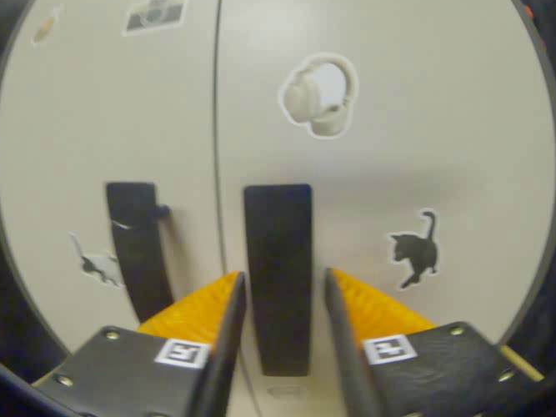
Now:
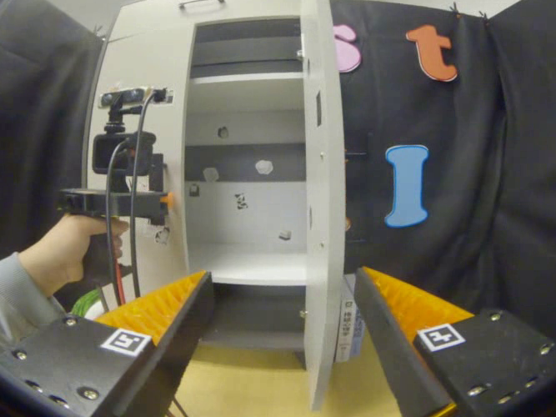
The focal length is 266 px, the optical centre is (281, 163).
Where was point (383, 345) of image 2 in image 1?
on the gripper
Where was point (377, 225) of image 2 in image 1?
hidden
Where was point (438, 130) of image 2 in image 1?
hidden
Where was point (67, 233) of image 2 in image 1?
moved
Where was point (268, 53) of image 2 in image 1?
out of view
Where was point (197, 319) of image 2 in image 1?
on the gripper
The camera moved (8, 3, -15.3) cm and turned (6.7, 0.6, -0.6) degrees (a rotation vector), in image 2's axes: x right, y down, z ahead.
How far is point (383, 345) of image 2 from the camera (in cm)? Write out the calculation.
In image 1: it moves with the camera, so can't triangulate
Depth ≈ 8.2 cm
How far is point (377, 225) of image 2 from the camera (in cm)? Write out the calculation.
In image 1: hidden, so can't triangulate
Depth ≈ 65.1 cm
